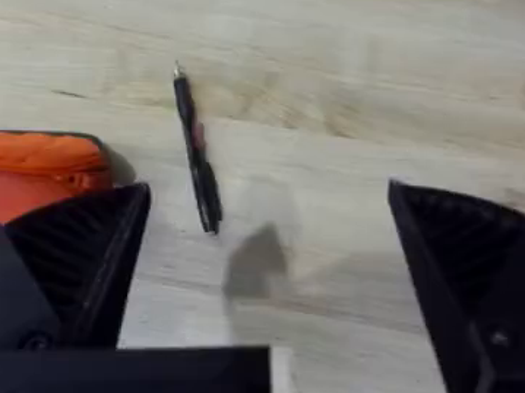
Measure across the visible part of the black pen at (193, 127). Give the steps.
Real size ≈ 14.3 cm
Edge pixels: (180, 65), (215, 233)
Size in the image = √((215 − 180)² + (233 − 65)²) = 172 px
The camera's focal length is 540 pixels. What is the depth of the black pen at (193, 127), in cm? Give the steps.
Distance = focal length × real size ÷ size in the image = 540 × 14.3 ÷ 172 = 44.9 cm
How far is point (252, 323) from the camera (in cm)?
39.3
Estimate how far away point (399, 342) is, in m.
0.383
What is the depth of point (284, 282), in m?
0.398
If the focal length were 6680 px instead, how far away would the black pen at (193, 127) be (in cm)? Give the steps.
Distance = focal length × real size ÷ size in the image = 6680 × 14.3 ÷ 172 = 555.4 cm
